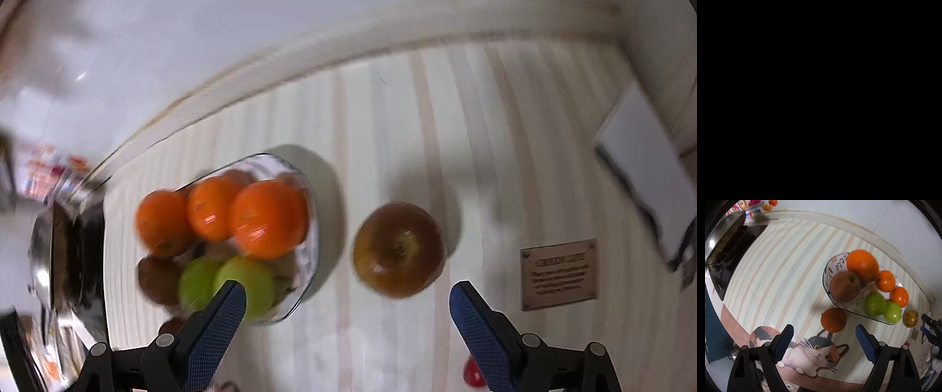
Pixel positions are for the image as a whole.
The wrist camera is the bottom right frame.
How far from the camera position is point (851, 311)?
0.631ft

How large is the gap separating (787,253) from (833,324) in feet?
0.784

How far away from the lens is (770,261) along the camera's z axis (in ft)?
0.746

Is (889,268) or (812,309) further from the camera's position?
(889,268)

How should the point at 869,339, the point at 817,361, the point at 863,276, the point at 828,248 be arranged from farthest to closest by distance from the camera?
1. the point at 828,248
2. the point at 817,361
3. the point at 863,276
4. the point at 869,339

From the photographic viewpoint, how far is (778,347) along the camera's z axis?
0.229 feet

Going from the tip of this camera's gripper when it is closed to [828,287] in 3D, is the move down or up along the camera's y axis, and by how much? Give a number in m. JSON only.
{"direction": "up", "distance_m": 0.064}

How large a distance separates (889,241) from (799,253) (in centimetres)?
31.2

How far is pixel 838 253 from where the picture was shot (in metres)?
0.243

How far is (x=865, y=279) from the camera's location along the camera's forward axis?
0.574 feet

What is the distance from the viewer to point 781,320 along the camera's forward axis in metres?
0.208

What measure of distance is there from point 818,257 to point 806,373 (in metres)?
0.331

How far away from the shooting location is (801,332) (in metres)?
0.207

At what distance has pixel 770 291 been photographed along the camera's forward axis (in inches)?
8.49

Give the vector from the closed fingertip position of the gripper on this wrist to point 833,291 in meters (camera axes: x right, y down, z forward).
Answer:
(0.019, -0.051, 0.045)

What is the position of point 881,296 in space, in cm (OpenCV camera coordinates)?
(12.7, -0.9, 17.4)

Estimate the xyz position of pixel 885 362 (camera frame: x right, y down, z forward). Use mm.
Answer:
(48, 48, 46)

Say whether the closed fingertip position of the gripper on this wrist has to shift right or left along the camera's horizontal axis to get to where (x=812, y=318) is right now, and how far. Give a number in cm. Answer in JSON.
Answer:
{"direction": "left", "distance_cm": 2.7}

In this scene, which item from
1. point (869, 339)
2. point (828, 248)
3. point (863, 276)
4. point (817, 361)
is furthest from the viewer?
point (828, 248)

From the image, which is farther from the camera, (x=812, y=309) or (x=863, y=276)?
(x=812, y=309)

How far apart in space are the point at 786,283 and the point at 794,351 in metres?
0.181

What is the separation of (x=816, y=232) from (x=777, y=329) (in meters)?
0.327

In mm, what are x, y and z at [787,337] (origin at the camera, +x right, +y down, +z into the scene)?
(-42, 43, 93)

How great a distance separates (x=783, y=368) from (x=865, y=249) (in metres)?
0.458

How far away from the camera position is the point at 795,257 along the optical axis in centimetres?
23.3

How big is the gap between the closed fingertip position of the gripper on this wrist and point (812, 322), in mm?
88

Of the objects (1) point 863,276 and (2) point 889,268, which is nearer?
(1) point 863,276
